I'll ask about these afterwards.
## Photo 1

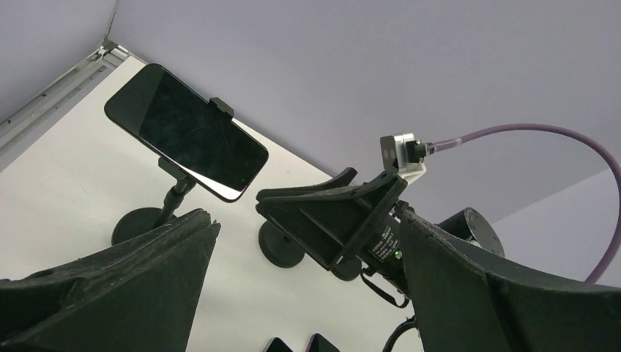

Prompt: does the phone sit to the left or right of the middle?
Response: left

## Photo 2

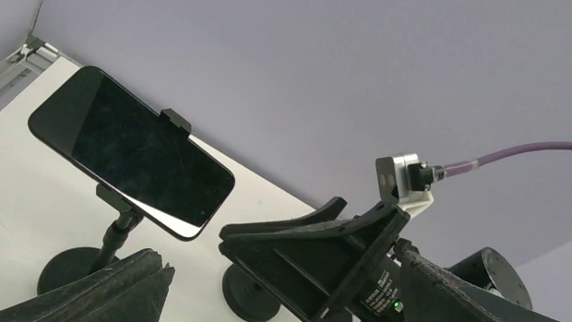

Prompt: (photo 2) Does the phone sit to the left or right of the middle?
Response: left

